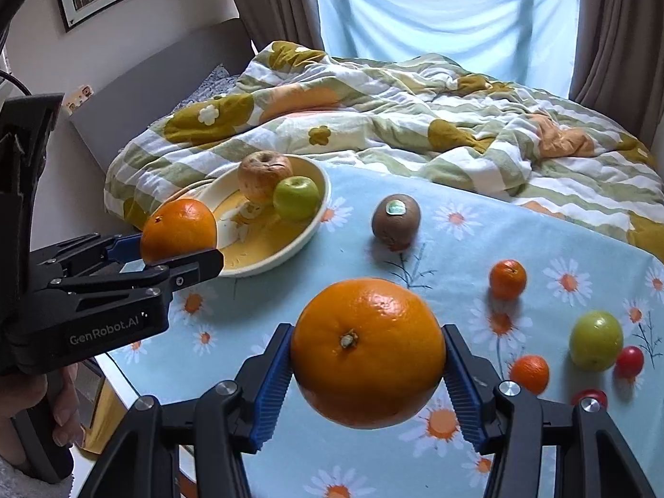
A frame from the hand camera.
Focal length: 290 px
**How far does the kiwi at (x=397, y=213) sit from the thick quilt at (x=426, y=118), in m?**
0.541m

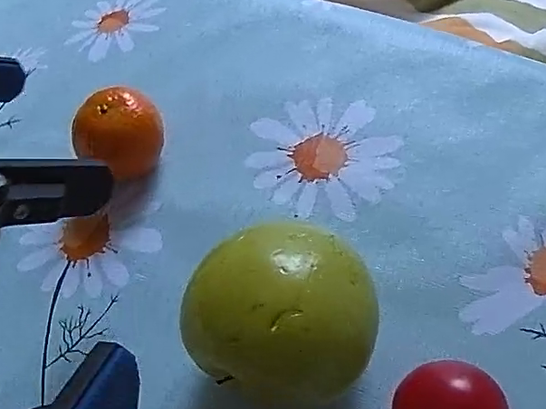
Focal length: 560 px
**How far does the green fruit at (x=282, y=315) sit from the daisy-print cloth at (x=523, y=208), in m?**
0.112m

